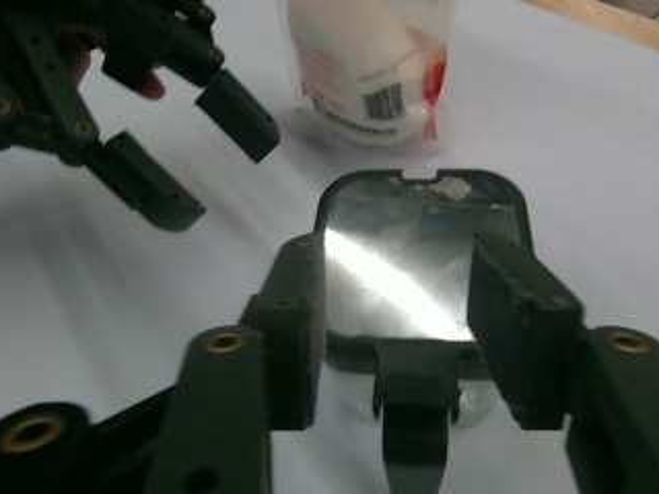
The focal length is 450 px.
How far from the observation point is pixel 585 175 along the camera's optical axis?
262mm

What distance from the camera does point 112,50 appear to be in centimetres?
20.5

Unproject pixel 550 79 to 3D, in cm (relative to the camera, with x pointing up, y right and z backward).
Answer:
(12.5, 16.5, -31.9)

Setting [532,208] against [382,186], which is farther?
[532,208]

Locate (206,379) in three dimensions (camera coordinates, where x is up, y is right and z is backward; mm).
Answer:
(-18, -17, -63)

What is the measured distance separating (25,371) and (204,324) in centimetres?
9.6

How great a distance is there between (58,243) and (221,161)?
0.11 m

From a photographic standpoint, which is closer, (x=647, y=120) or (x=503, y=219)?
(x=503, y=219)

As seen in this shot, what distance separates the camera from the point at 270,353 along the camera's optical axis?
74mm

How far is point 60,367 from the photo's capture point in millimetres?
244

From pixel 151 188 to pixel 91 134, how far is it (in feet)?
0.08

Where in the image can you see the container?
[423, 268]

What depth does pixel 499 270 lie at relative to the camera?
0.09 metres

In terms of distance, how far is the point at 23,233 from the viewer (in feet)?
1.00

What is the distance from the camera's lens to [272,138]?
207 millimetres

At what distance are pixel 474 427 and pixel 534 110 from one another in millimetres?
222

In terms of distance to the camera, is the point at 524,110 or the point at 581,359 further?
the point at 524,110

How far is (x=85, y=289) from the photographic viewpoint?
0.890ft
